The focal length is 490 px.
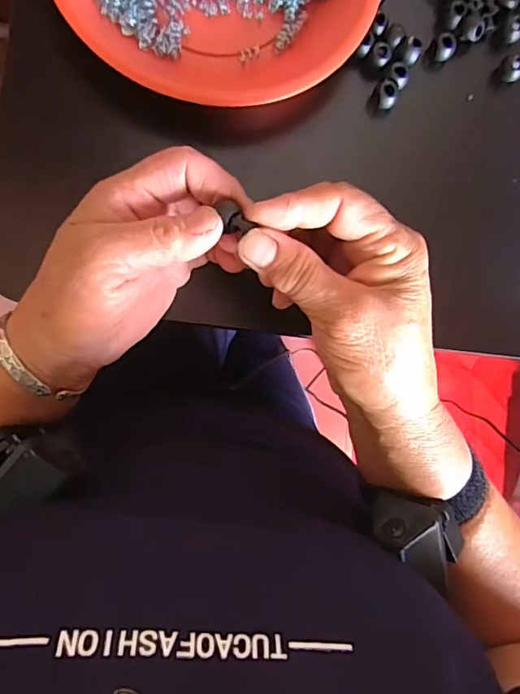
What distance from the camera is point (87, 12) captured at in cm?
27.5

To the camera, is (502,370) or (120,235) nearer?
(120,235)

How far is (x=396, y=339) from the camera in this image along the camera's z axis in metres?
0.221

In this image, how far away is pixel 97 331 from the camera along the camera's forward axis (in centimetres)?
22.8

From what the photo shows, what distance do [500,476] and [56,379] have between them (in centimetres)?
55.9

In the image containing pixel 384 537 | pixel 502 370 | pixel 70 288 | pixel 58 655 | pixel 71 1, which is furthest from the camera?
pixel 502 370

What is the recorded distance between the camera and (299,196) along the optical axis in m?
0.217

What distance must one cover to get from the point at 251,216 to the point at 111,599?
0.174 meters

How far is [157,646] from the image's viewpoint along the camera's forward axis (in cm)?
16.5

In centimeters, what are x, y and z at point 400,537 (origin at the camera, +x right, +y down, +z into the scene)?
(6.7, 9.1, 23.5)

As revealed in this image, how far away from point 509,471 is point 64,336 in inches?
22.56

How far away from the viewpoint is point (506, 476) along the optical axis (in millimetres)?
607

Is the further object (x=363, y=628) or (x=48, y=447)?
(x=48, y=447)

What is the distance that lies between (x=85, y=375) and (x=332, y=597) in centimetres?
16.5

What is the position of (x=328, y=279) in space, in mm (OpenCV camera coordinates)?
(31, -30, 221)

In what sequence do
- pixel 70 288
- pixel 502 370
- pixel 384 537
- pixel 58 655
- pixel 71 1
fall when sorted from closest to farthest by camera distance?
pixel 58 655, pixel 70 288, pixel 384 537, pixel 71 1, pixel 502 370

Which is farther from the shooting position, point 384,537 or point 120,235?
point 384,537

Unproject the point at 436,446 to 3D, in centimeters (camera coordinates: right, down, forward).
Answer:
(8.9, 5.0, 24.7)

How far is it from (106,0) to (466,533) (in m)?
0.361

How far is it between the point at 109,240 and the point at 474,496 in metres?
0.227

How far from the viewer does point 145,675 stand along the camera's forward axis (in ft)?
0.521

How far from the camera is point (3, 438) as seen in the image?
238 mm

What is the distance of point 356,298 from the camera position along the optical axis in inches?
8.57
